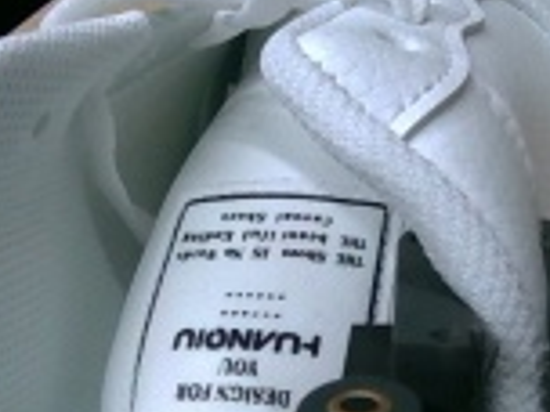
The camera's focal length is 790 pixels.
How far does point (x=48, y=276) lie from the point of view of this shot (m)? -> 0.107 m
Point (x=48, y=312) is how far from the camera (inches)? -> 4.2 in
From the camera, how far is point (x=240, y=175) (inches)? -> 4.7 in
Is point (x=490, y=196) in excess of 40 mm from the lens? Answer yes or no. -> yes
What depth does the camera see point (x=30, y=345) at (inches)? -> 4.1 in
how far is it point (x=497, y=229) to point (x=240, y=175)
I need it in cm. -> 4.3 cm
